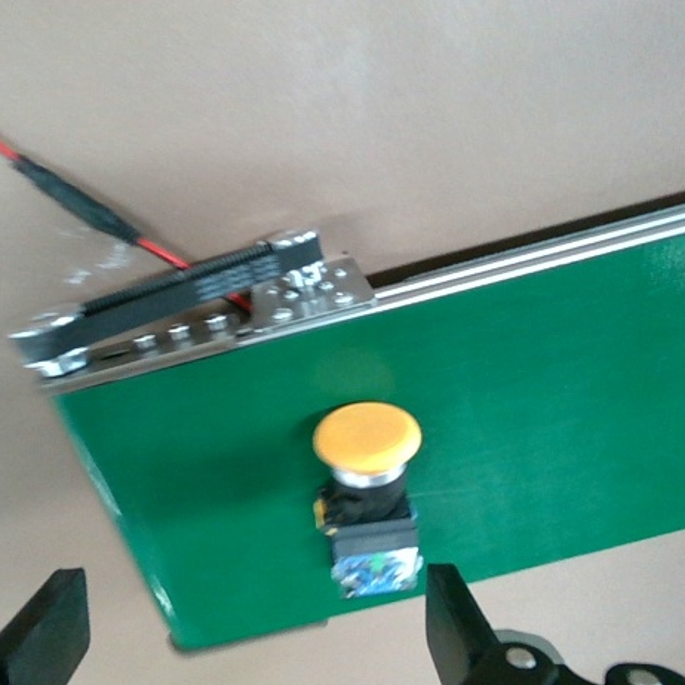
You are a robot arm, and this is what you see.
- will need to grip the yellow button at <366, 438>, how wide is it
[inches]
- 1.1 in wide.
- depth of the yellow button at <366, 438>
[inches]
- Its depth is about 8.8 in.
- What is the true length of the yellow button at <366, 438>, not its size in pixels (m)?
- 0.042 m, roughly.
